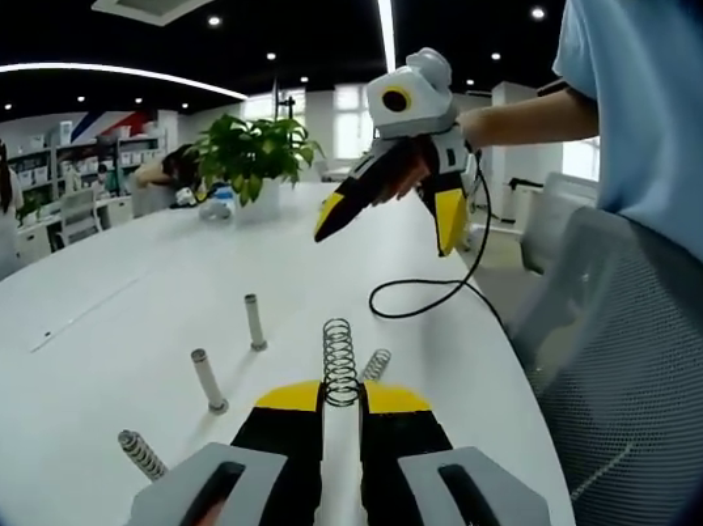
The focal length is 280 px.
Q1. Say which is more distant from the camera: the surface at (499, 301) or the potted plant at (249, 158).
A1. the surface at (499, 301)

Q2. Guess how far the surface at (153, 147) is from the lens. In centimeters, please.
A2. 427.9 cm

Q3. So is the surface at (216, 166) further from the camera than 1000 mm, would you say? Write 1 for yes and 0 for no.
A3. 0

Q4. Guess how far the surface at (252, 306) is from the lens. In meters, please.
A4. 0.239 m

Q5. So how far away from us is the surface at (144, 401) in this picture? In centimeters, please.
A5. 16.7 cm

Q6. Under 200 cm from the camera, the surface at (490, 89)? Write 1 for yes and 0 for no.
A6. 0

